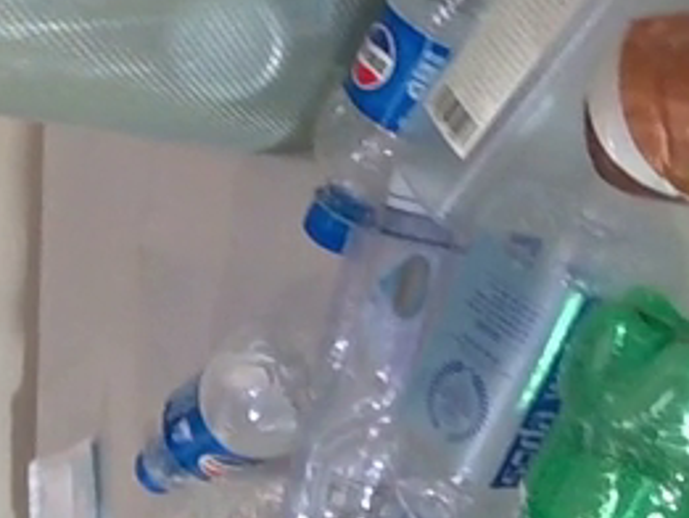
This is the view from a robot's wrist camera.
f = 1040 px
In this picture, how far from the camera is the spot at pixel [72, 27]?

Approximately 0.395 m.

What's the distance from my viewpoint to the spot at pixel [296, 33]?

Approximately 0.442 m.

Along the viewing direction, how far away is the spot at pixel [215, 218]?

Approximately 0.625 m.

